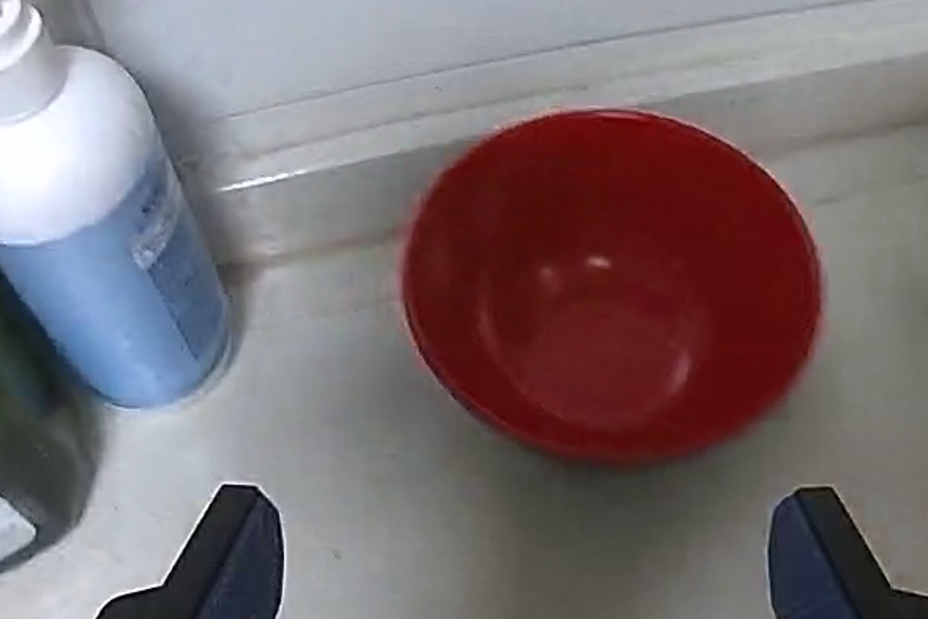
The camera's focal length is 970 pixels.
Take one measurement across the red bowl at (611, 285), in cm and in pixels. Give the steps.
Actual size ~ 12.0 cm
Edge pixels: (403, 287), (819, 287)
Apparent size = 819 - 403 = 416 px
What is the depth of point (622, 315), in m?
0.319
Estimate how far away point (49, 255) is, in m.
0.226
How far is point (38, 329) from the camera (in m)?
0.267
